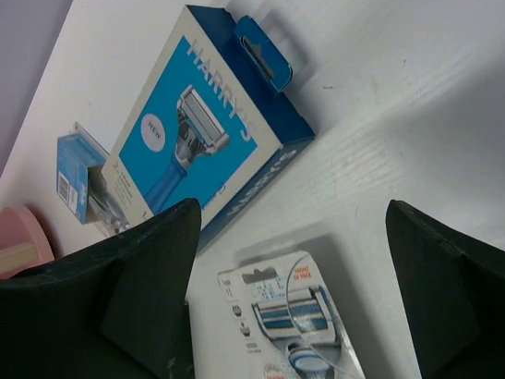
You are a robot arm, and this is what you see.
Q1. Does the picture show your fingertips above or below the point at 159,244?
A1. above

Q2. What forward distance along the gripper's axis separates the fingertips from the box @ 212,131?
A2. 7.9 cm

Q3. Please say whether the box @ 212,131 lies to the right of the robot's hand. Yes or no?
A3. no

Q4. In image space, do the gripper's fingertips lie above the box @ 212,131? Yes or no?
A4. no

